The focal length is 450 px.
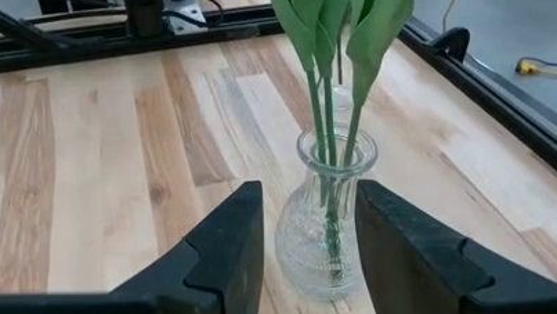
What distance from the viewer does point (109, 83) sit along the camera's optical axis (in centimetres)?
58.4

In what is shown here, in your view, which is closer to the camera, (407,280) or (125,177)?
(407,280)

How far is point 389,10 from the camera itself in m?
0.16

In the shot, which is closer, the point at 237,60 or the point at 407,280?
the point at 407,280

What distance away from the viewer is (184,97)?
1.853ft

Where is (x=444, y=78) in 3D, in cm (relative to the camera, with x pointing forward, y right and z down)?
(61.4, 22.8, -10.9)

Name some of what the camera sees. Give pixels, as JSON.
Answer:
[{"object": "clear vase", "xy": [324, 226]}]

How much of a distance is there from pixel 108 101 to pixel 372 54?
448 mm

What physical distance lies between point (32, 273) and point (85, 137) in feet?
0.58

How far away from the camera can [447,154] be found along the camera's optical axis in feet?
1.61

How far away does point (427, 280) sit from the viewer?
69 mm

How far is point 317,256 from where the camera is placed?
0.31m

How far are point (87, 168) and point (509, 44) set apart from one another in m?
2.95

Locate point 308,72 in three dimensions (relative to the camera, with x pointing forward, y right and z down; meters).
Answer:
(0.264, 0.018, -0.050)

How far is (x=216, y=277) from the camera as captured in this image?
63 millimetres

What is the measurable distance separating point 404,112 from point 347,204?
0.944ft

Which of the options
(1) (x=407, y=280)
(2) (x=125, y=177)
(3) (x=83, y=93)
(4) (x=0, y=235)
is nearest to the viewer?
(1) (x=407, y=280)

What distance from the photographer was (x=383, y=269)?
87 millimetres
